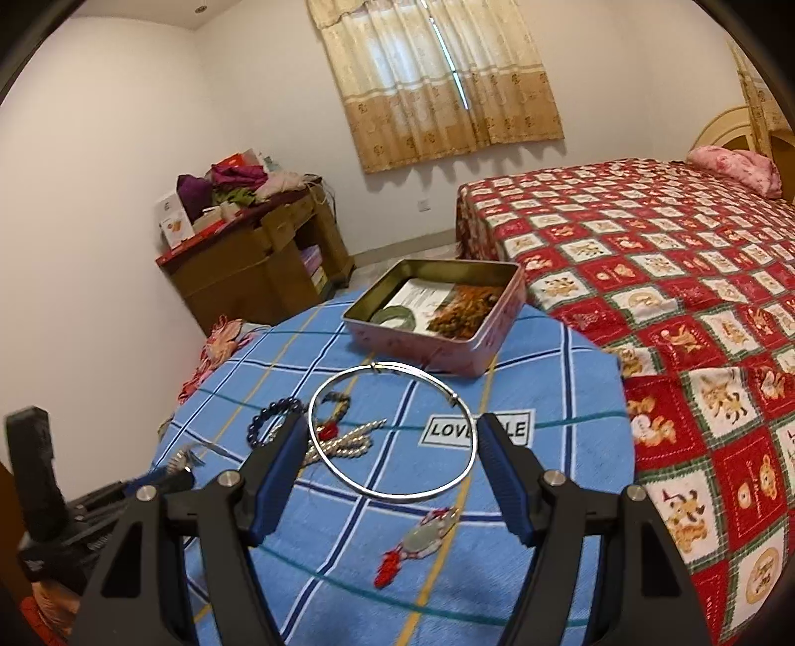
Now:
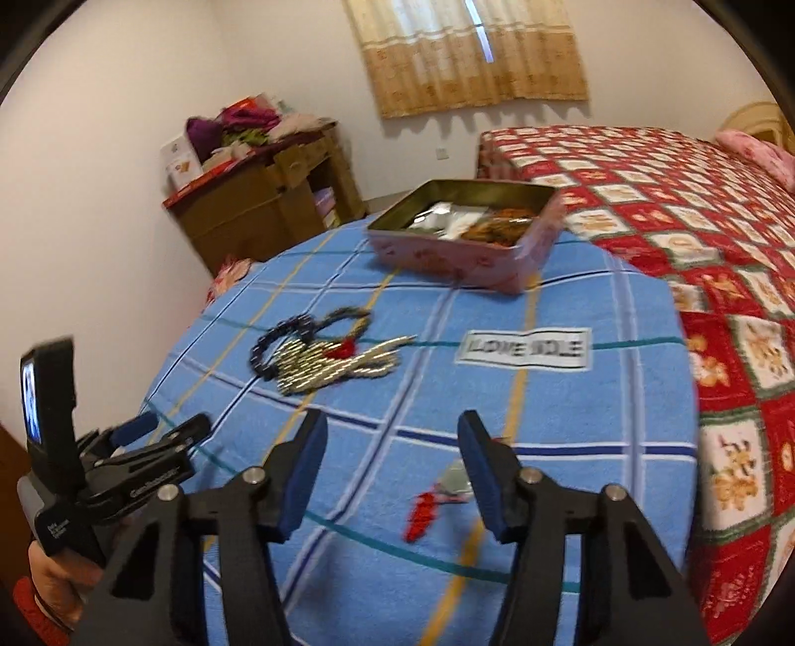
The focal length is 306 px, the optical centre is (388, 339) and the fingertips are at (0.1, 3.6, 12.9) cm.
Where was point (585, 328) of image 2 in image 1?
[530, 410]
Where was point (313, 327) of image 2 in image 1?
[301, 409]
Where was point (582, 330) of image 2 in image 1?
[527, 412]
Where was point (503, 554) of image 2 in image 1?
[451, 597]
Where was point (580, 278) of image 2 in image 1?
[531, 360]
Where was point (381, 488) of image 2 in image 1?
[356, 547]
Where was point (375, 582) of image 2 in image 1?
[353, 617]
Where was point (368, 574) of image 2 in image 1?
[347, 611]
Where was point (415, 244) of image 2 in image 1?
[386, 334]
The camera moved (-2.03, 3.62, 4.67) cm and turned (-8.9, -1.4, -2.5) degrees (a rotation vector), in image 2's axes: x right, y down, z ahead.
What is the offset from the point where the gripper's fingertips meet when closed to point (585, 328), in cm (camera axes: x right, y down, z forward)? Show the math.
Match in image 1: (530, 410)
Lens distortion: too large to triangulate
Depth ~ 19.1 cm
Right of the camera ~ 14.5 cm
Down from the camera ~ -0.8 cm
Offset = (right, down, depth) - fingertips = (14.5, -0.8, 19.1) - (0.1, 3.6, 12.9) = (14.4, -4.4, 6.2) cm
Between the fingers? no
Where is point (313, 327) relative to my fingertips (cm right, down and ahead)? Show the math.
Match in image 1: (301, 409)
Lens distortion: too large to triangulate
Depth ~ 30.2 cm
Right of the camera = (x - centre x) * depth / focal length = (313 - 388) * 30.2 / 306 = -7.4 cm
Down from the camera = (y - centre y) * depth / focal length = (327 - 339) * 30.2 / 306 = -1.2 cm
Offset = (right, down, depth) - fingertips = (-7.4, -1.2, 30.2) - (0.1, 3.6, 12.9) = (-7.5, -4.8, 17.3) cm
Between the fingers? no
